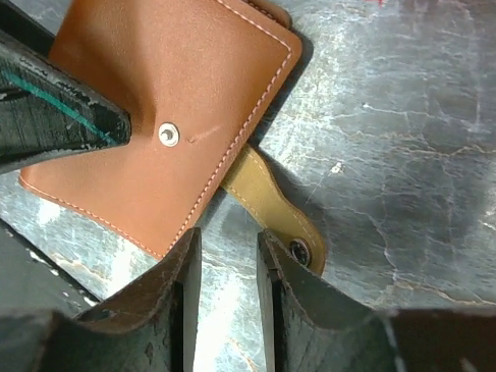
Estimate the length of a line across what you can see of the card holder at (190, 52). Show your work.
True span ≈ 8.0 cm
Edges: (53, 45), (244, 145)
Span in the image = √((244 - 53)² + (145 - 45)²) = 216 px
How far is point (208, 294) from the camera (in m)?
0.174
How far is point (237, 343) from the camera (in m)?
0.173
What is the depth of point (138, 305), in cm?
8.2
